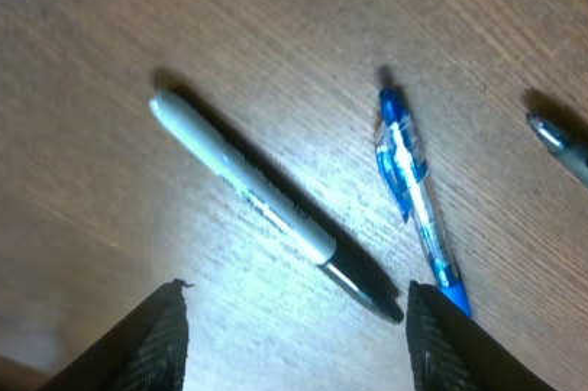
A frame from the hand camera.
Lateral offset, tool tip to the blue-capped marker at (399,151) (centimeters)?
3.3 cm to the right

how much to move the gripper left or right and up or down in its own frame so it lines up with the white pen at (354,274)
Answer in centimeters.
2.1 cm to the right; 5.7 cm down

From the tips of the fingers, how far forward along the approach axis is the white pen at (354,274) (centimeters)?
7.5 cm

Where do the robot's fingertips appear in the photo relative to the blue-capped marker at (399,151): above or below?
below

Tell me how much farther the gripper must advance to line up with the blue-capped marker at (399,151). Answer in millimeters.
69 mm

